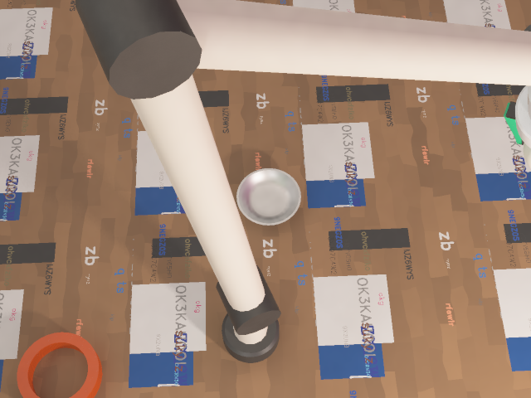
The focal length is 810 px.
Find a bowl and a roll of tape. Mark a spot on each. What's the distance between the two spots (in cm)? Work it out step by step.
Bowl: pixel (268, 196), depth ≈ 115.9 cm
Roll of tape: pixel (51, 346), depth ≈ 104.6 cm
Difference in the image plane ≈ 34.2 cm
Depth difference = 115.9 − 104.6 = 11.3 cm
Total distance = √(difference in the image plane² + depth difference²) = √(34.2² + 11.3²) = 36.0 cm
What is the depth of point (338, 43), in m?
0.529
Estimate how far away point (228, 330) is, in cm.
103.6
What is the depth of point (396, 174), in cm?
117.9
